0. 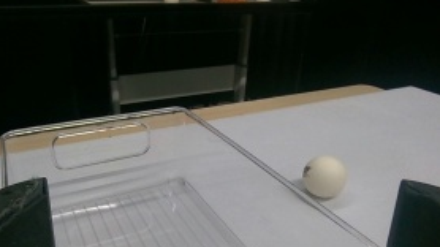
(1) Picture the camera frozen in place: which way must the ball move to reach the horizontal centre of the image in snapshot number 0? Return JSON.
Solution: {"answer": "left"}
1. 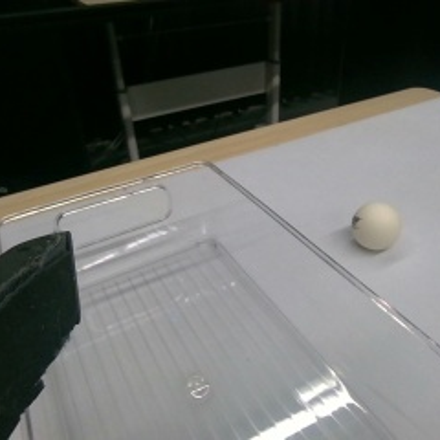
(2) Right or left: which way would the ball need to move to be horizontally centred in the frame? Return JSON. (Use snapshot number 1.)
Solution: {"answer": "left"}
